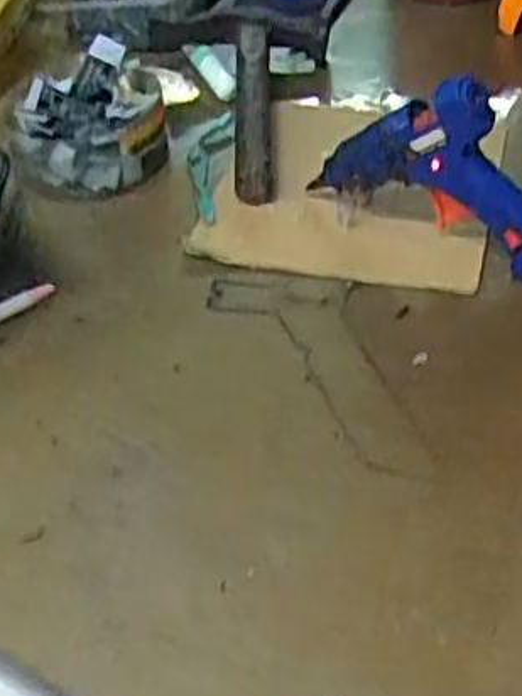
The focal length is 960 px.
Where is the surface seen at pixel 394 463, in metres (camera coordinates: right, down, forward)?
(0.059, 0.051, 0.417)

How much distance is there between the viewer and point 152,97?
1.989 ft

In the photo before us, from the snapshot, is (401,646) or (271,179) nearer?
(401,646)

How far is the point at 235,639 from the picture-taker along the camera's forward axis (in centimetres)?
36.1

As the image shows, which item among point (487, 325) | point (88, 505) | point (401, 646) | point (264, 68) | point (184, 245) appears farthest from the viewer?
point (264, 68)

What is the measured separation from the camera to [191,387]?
0.46 meters

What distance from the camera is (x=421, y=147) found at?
481 mm

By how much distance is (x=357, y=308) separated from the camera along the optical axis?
19.28 inches

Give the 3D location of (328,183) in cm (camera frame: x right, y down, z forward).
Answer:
(3.8, -9.3, 54.8)

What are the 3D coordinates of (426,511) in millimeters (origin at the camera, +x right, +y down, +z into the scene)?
(70, 69, 397)

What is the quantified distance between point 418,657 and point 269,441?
123mm

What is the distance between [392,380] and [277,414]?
0.06 m

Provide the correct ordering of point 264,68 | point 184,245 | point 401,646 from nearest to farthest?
point 401,646
point 184,245
point 264,68

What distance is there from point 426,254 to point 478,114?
0.277 ft

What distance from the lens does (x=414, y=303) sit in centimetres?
49.0

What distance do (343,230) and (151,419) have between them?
0.17 metres

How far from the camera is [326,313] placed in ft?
1.60

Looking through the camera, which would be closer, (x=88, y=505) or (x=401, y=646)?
(x=401, y=646)

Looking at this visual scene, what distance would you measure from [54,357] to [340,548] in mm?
188

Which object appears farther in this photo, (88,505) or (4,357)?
(4,357)

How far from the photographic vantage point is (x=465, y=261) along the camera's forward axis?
0.51m

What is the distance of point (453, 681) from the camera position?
0.34 m

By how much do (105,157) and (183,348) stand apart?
15.5 centimetres
